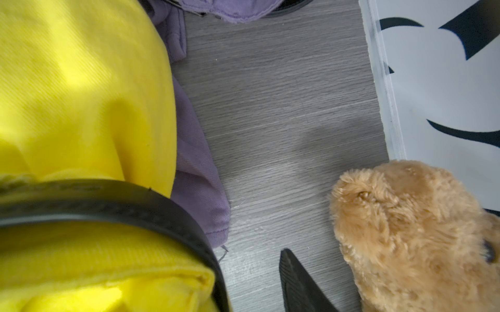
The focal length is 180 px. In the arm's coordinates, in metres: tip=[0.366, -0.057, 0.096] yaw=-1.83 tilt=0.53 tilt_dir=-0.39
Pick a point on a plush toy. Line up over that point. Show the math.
Plush toy: pixel (413, 229)
Going straight down, the gripper lands at: (235, 216)
Error right in the image ≈ 0.113 m
Error up in the image ≈ 0.009 m (measured in the arm's xy plane; from this camera angle, the point appears below the landing spot)
Image right, in the arm's axes = (cos(yaw), sin(yaw)) = (cos(-1.83), sin(-1.83)) = (-0.256, -0.967)
Image up, in the arm's axes = (-sin(yaw), cos(yaw)) = (0.967, -0.256)
Move = error right * image right + error up * image up = 0.113 * (-0.256, -0.967) + 0.009 * (0.967, -0.256) = (-0.020, -0.112) m
Goal = tip + move = (0.366, -0.057) + (-0.020, -0.112) = (0.346, -0.169) m
Length of the move = sqrt((-0.020)^2 + (-0.112)^2) = 0.114 m
Already lined up (within 0.02 m)? 0.114 >= 0.02, so no
